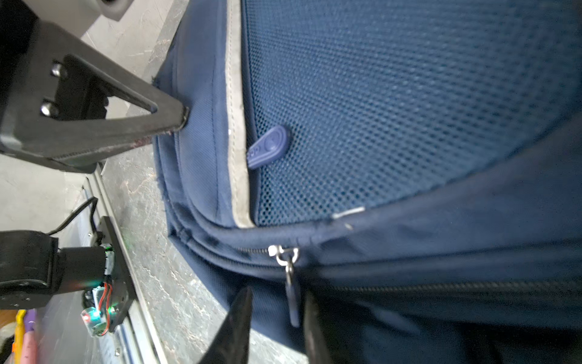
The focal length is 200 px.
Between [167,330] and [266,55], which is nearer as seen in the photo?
[266,55]

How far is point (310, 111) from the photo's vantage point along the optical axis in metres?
0.074

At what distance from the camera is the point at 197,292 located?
229 millimetres

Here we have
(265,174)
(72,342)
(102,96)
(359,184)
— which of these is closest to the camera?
(359,184)

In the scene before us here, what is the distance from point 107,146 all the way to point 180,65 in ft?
0.229

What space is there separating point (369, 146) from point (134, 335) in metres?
0.382

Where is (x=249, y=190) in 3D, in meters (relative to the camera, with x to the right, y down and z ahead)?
(-0.012, 0.004, 0.086)

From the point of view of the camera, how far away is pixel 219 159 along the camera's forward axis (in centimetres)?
9.6

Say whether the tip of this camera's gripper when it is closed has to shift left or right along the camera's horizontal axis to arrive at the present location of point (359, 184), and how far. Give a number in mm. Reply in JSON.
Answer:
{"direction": "right", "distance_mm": 25}

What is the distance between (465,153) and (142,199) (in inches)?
15.99

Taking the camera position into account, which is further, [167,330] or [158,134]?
[167,330]

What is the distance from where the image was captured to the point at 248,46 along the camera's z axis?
0.105 metres

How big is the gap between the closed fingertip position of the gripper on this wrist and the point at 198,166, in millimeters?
74

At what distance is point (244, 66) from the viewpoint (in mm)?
104

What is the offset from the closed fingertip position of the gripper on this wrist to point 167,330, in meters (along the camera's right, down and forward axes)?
(-0.133, 0.117, 0.151)

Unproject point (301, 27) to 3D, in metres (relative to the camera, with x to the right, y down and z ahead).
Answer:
(0.009, -0.060, 0.084)

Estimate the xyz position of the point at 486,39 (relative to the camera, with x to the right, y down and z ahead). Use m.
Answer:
(0.050, -0.032, 0.049)

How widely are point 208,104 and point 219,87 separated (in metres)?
0.013

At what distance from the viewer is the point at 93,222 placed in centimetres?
39.9

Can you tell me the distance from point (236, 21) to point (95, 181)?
576 millimetres

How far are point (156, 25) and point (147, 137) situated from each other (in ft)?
1.784

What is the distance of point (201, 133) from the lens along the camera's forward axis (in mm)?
115

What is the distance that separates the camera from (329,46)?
73 mm

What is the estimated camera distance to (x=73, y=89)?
0.117 m

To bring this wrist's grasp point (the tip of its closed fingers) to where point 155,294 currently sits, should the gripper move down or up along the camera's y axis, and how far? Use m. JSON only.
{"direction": "down", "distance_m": 0.091}

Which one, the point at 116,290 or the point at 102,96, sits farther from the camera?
the point at 116,290

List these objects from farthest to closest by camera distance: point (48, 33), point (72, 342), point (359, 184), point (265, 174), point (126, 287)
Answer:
point (72, 342), point (126, 287), point (48, 33), point (265, 174), point (359, 184)
